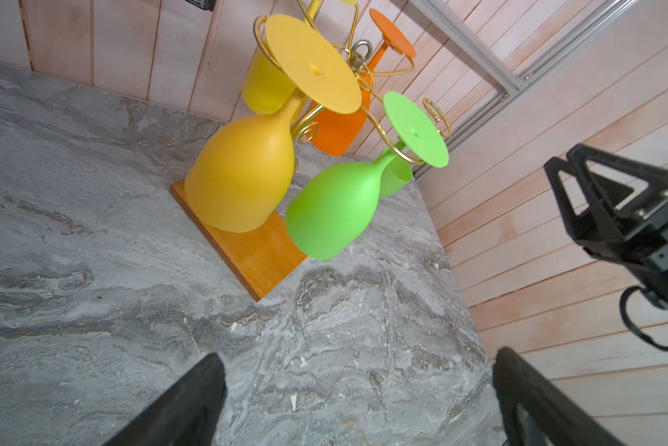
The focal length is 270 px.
With respect to the gripper, is the yellow disc seen at x=313, y=65 located on the left or on the right?
Answer:
Should be left.
The yellow disc seen at x=313, y=65: still ahead of the fingertips after they advance 62 millimeters in the direction they face? Reply YES or NO.
Answer:
YES
Say whether I should move up or down, in my camera's view, to point at the yellow disc seen at x=313, y=65.
Answer:
Up, as the camera sees it.
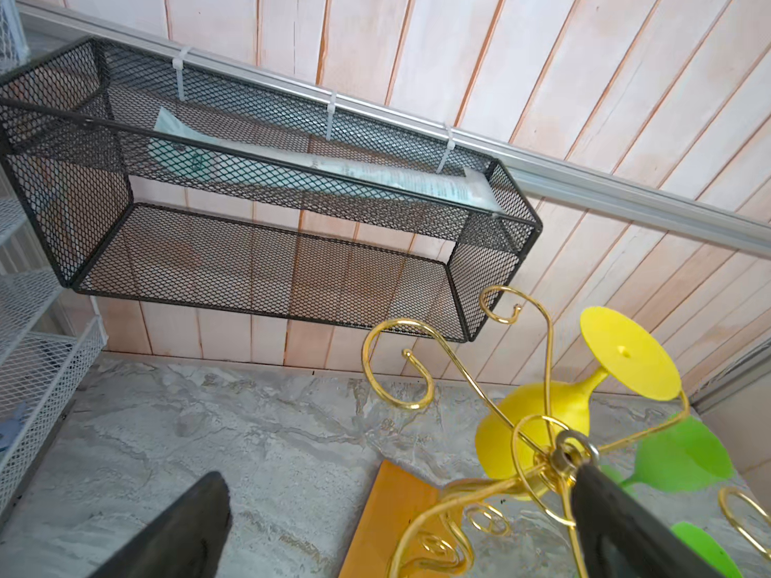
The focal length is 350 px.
With respect to the gripper, is the yellow disc seen at x=633, y=357 located on the left or on the right?
Answer:
Should be right.
The yellow disc seen at x=633, y=357: still ahead of the fingertips after they advance 70 millimeters in the direction they face? Reply YES or NO.
Answer:
YES
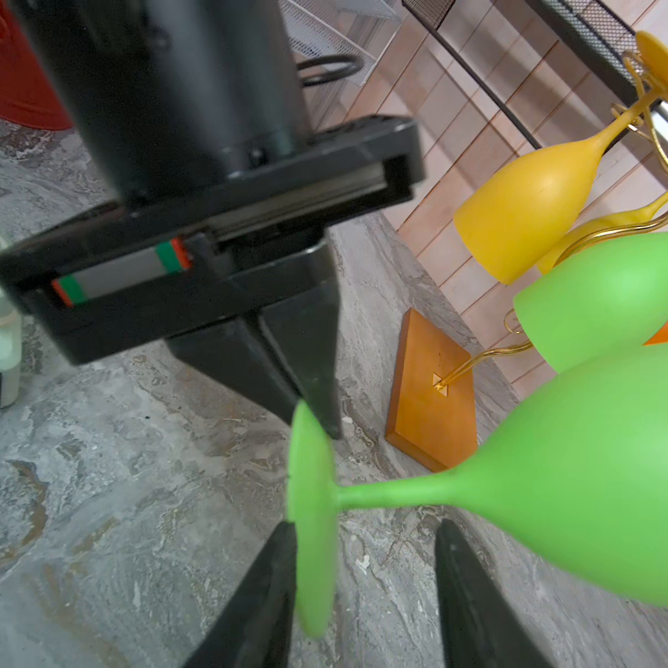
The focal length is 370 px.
With respect to the gripper, is the yellow disc seen at x=659, y=59 located on the left or on the right?
Answer:
Should be right.
The yellow disc seen at x=659, y=59: still ahead of the fingertips after they advance 160 millimeters in the direction they face? Reply YES or NO.
Answer:
YES
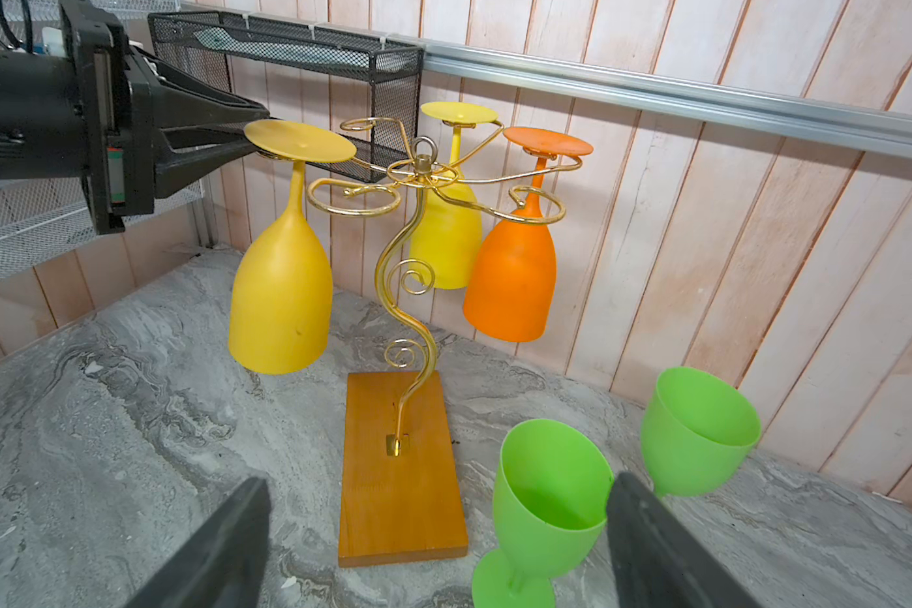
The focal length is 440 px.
With respect to the gripper, is the yellow disc seen at x=288, y=138 located on the left or on the right?
Answer:
Should be left.
The yellow disc seen at x=288, y=138: still ahead of the fingertips after they advance 500 millimeters in the direction they face? Reply YES or NO.
Answer:
NO
